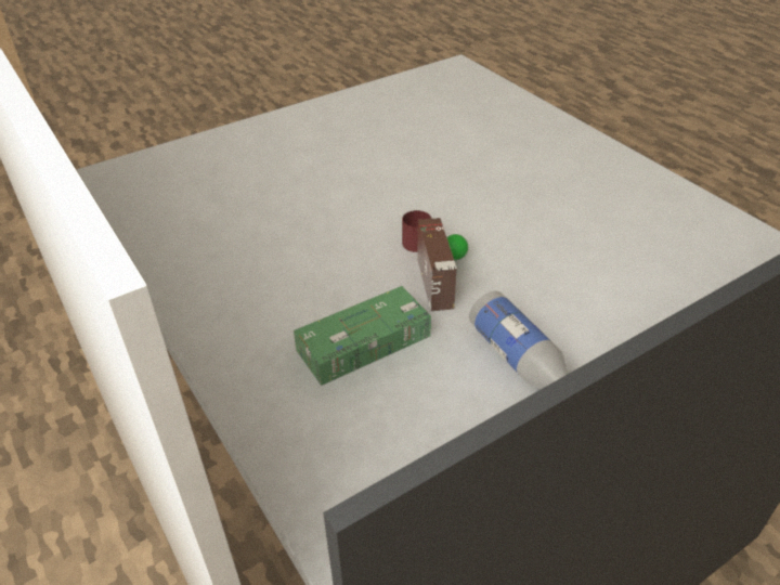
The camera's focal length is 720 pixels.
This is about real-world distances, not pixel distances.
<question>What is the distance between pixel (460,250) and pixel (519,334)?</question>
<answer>23.2 centimetres</answer>
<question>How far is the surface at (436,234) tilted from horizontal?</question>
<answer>0 deg</answer>
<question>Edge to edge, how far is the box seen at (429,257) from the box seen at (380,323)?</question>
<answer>3.0 centimetres</answer>
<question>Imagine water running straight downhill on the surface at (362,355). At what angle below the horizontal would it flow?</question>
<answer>90 deg</answer>
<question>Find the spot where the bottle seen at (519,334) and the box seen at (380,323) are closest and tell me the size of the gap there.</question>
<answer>5.5 centimetres</answer>
